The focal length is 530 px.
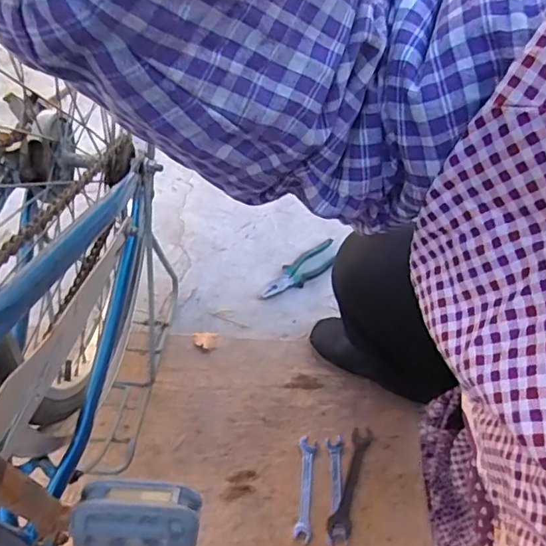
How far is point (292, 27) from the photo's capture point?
197 millimetres

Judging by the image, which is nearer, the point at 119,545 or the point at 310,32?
the point at 310,32

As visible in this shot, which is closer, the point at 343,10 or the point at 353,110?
the point at 343,10

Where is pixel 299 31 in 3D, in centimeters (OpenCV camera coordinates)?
(1.0, -9.3, 20.0)

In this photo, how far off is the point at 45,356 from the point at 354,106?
12.81 inches

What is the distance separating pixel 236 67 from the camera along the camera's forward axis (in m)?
0.197

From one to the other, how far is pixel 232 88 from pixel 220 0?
0.122ft

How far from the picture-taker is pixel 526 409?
0.187m

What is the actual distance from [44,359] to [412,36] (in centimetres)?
36.0

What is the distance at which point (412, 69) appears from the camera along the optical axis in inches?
8.63

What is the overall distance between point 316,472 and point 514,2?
2.489 ft

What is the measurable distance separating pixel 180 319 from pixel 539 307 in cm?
82.2

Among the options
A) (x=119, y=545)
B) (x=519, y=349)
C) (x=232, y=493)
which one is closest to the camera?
(x=519, y=349)

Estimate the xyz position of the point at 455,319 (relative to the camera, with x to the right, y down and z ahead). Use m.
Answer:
(0.082, 0.021, 0.238)

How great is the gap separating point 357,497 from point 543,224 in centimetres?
71.4

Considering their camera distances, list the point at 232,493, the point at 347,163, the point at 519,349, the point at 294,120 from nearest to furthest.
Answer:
the point at 519,349
the point at 294,120
the point at 347,163
the point at 232,493

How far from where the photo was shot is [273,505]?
80.2 cm

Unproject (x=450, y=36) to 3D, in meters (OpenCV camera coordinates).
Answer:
(0.073, -0.097, 0.211)

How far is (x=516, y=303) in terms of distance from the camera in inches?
8.02

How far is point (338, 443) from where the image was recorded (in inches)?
33.83

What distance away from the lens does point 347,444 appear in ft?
2.820

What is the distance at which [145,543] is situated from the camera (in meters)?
0.421
